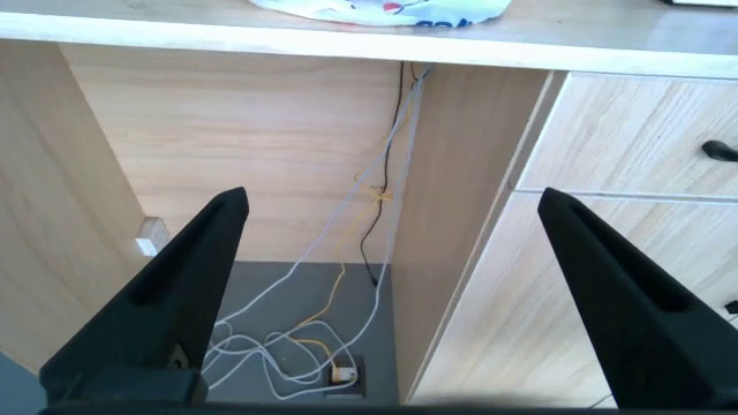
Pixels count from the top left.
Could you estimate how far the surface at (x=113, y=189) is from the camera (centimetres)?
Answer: 83 centimetres.
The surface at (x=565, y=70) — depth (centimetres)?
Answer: 29 centimetres.
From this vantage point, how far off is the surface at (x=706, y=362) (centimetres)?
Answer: 7 centimetres.
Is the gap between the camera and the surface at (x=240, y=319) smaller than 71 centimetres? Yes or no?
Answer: No.
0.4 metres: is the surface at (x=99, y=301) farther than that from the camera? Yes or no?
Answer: Yes.
